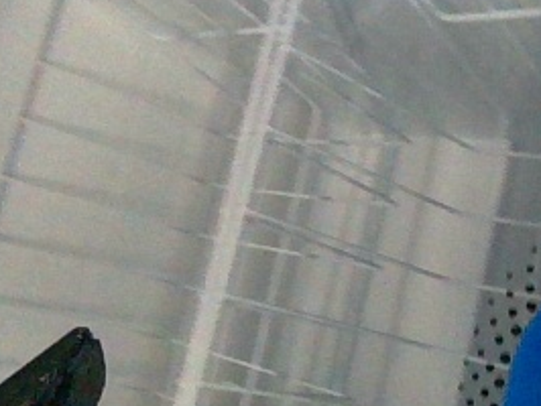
Does the spot at pixel (446,29) lie farther from the camera than the spot at pixel (80,27)?
Answer:
No
Give the depth of the spot at pixel (37,228) relative to the camera. In centimeters, please.
Answer:
54.2 cm
Report the depth difference of the spot at pixel (102,145) with respect to the spot at pixel (23,386). In centimeters, please.
Answer:
46.6 cm
depth of the spot at pixel (121,80)
In centimeters, please.
Answer:
55.5 cm
Report the depth value at the spot at pixel (9,57). In centimeters, please.
Answer:
52.5 cm
Kindly provide the distance between the spot at pixel (9,57) and the spot at pixel (121,80). In centimeters, please.
Answer:
7.1 cm
